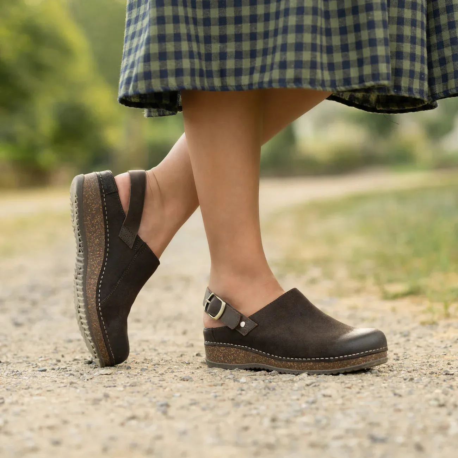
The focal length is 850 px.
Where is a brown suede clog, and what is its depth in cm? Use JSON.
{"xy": [108, 261], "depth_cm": 119.7}
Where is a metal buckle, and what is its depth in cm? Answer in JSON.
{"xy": [221, 308], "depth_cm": 116.7}
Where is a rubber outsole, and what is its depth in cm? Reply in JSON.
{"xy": [82, 270], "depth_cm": 120.2}
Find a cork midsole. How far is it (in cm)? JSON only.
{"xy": [283, 364], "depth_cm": 114.6}
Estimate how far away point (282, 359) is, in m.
1.145
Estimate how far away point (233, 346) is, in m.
1.177
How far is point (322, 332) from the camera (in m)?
1.140
